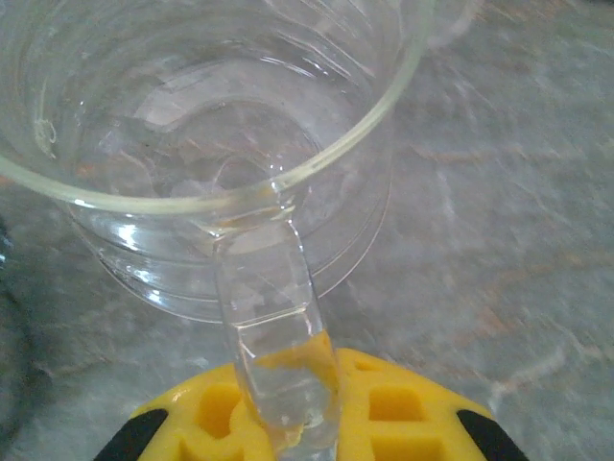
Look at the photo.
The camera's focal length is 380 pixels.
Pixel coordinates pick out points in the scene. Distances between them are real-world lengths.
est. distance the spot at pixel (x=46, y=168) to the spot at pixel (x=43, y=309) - 6.0 centimetres
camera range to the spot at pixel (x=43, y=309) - 15.8 centimetres
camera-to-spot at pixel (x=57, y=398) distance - 15.5 centimetres
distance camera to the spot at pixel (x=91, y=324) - 15.7 centimetres
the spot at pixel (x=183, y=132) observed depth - 16.4 centimetres
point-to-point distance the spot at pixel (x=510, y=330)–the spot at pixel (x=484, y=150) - 7.7 centimetres
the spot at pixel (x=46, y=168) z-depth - 16.0 centimetres
